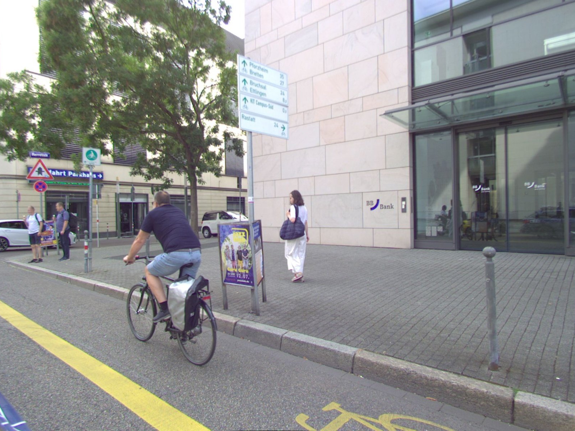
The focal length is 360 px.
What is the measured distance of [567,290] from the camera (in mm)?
5480

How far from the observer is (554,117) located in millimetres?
8837

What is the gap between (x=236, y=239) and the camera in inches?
196

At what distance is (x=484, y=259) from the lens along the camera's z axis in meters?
8.37

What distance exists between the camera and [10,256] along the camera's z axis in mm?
14254

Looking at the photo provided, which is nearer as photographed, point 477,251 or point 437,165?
point 477,251

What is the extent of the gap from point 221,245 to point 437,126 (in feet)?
27.8

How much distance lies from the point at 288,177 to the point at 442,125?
551 cm

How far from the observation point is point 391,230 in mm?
10964

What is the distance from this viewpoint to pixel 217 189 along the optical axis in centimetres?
3715

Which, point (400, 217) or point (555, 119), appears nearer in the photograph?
point (555, 119)

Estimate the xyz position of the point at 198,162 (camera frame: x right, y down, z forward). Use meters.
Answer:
(-5.04, -2.89, 20.10)

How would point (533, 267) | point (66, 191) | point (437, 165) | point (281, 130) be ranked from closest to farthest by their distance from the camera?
point (281, 130) → point (533, 267) → point (66, 191) → point (437, 165)

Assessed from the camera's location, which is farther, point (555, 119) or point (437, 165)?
point (437, 165)

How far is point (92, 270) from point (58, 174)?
19039 mm

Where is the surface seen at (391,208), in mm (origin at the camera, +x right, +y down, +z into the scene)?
(3109, -206, 10910)

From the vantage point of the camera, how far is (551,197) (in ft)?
29.3

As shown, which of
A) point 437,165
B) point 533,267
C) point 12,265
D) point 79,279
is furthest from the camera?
point 437,165

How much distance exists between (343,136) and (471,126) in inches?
147

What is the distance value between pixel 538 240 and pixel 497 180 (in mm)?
18297

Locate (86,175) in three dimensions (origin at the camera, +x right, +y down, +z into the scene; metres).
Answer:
(-14.75, -2.86, 25.80)

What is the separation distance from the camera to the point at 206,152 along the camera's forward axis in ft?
69.8

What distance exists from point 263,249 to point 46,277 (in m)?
7.21
